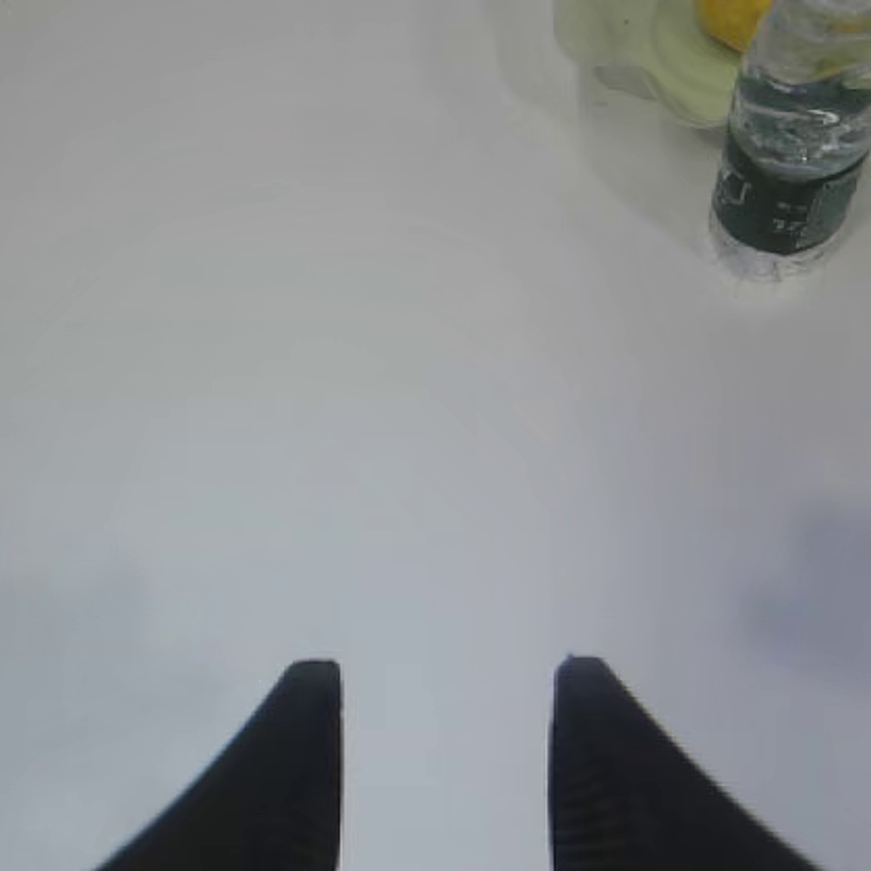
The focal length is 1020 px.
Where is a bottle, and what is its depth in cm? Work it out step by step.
Location: (820, 63)
Endpoints: (730, 113), (868, 152)
Size in pixels = sqrt((868 - 730)**2 + (152 - 113)**2) = 143 px
Real size ~ 5.7 cm
Distance = focal length * real size / size in pixels = 1020 * 5.7 / 143 = 40.7 cm
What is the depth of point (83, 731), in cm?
45.0
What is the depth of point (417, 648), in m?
0.444
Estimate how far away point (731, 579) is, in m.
0.438
